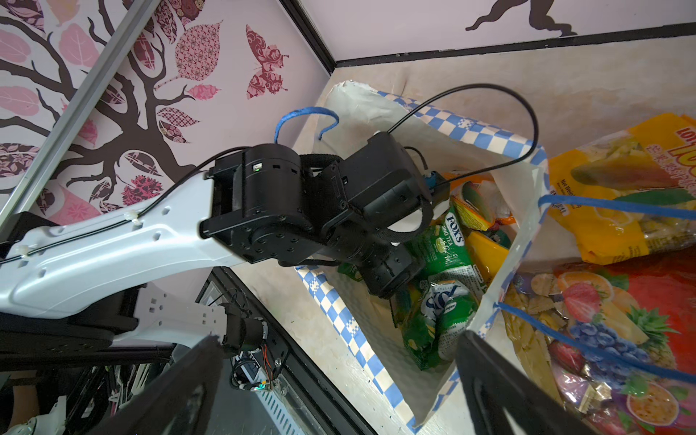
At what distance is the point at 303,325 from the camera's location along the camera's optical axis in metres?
0.525

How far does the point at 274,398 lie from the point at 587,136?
27.65 inches

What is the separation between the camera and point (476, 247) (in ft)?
1.089

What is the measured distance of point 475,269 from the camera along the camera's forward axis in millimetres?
309

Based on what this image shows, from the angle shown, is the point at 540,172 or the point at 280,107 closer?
the point at 540,172

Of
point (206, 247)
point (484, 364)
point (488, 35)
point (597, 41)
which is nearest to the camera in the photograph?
point (484, 364)

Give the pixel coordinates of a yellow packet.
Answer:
(621, 195)

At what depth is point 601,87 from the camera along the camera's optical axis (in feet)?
1.277

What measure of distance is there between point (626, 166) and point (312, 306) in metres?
0.525

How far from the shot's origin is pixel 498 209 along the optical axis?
1.243ft

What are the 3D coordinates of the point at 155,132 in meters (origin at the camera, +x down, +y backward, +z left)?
(-0.168, -0.591, 0.441)

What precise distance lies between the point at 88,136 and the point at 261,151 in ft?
1.890

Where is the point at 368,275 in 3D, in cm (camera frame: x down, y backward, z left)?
(7.8, -29.6, -3.8)

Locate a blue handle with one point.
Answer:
(596, 203)

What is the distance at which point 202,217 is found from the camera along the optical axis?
0.166m

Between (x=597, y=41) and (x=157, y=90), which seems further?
(x=157, y=90)

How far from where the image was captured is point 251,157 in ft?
0.620

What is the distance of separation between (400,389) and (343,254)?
0.374ft

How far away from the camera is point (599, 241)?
0.905 feet
